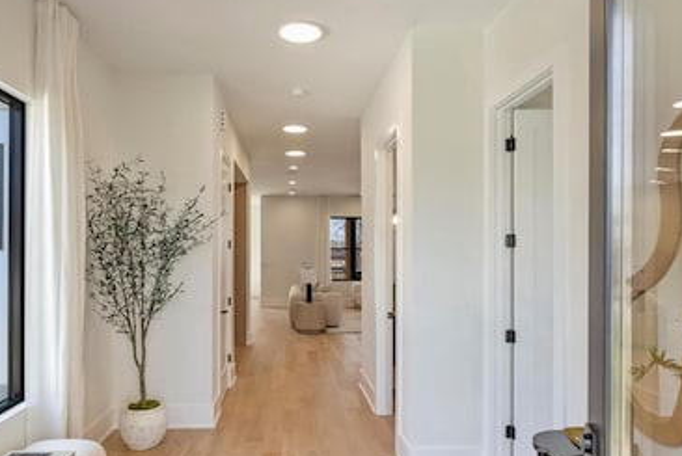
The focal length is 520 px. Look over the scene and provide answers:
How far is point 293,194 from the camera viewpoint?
12.3 m

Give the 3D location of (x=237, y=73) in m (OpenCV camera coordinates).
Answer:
(-0.78, -1.15, 3.92)

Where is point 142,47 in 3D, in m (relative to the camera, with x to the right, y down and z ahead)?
(-1.31, -1.18, 3.41)

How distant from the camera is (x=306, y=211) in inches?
494

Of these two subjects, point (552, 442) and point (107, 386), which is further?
point (107, 386)

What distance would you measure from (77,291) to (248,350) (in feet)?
14.4

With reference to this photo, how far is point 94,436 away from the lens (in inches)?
133

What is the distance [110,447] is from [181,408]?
1.83 ft

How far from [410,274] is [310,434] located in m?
1.58

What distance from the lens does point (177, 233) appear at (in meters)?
3.69

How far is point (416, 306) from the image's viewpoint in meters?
3.15

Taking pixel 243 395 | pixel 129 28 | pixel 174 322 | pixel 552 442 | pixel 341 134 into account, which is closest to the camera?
pixel 552 442

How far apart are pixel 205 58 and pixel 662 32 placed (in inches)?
121

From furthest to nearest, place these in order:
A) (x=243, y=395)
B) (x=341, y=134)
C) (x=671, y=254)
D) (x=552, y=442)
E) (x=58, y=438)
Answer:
1. (x=341, y=134)
2. (x=243, y=395)
3. (x=58, y=438)
4. (x=552, y=442)
5. (x=671, y=254)

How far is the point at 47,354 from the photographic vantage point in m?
2.68

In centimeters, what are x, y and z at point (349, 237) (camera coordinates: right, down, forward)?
(18, 25, 1271)

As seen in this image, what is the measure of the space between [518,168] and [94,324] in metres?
2.92

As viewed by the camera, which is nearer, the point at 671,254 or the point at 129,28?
the point at 671,254

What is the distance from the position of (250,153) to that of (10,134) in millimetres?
4510

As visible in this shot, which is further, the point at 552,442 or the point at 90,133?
the point at 90,133

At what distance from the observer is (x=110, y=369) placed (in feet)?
12.1

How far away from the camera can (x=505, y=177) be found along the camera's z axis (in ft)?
10.2

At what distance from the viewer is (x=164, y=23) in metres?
3.04
